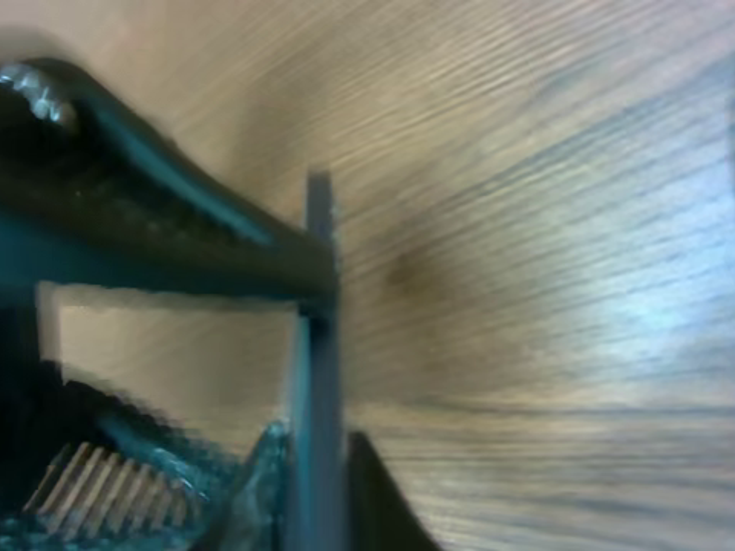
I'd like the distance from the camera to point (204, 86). 0.357 m
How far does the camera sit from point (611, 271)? 0.186 m
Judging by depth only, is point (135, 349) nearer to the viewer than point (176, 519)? no
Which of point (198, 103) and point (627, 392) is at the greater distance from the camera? point (198, 103)
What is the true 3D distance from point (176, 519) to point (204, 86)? 0.323 m
